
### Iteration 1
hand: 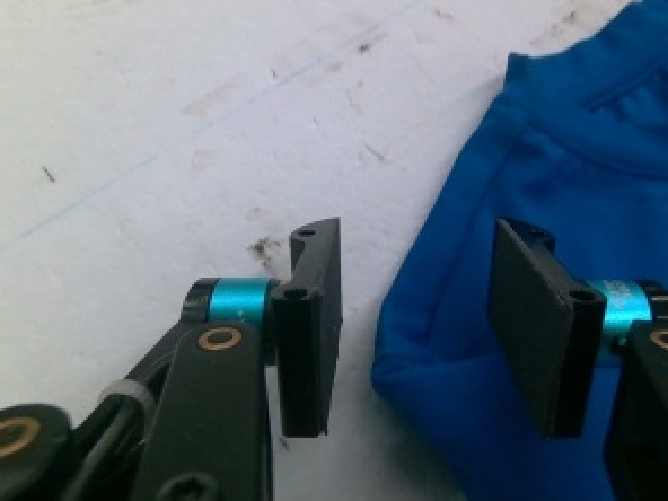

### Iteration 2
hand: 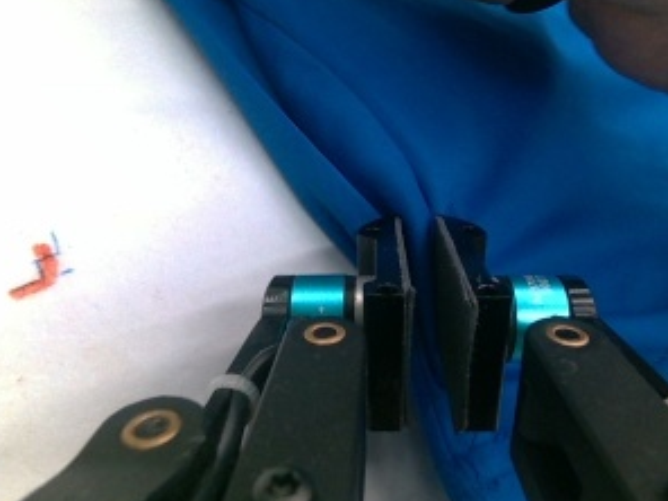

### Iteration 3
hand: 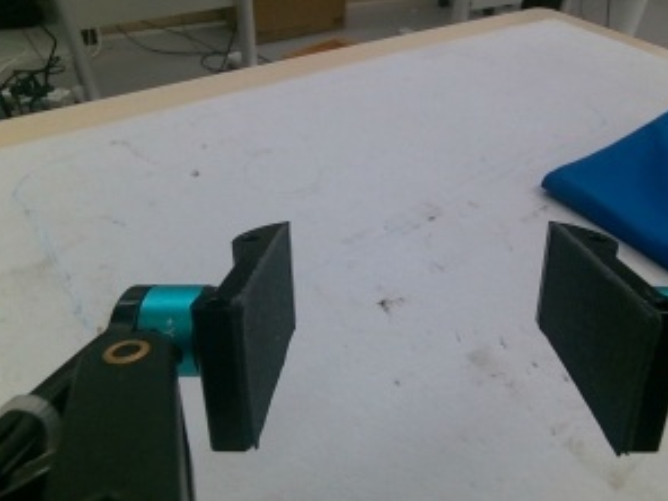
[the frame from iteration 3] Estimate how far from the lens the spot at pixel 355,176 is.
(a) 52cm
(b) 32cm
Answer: b
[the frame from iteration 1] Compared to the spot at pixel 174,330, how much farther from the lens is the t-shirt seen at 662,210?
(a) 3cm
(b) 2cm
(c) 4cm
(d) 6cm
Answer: c
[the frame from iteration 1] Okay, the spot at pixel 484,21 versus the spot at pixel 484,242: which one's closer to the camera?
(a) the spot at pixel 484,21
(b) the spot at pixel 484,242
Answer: b
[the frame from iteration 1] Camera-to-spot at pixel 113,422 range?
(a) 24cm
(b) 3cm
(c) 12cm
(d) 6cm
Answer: d
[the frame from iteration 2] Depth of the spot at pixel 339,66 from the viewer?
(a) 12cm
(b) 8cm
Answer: a
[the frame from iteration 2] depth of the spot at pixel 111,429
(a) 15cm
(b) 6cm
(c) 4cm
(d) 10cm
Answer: b
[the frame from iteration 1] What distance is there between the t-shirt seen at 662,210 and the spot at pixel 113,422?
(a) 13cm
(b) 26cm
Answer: a
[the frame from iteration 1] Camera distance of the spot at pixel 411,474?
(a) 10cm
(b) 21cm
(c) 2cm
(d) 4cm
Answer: a
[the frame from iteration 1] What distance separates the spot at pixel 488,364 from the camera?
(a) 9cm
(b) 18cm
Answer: a
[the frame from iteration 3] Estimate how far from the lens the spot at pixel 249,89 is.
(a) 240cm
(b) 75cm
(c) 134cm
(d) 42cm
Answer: d
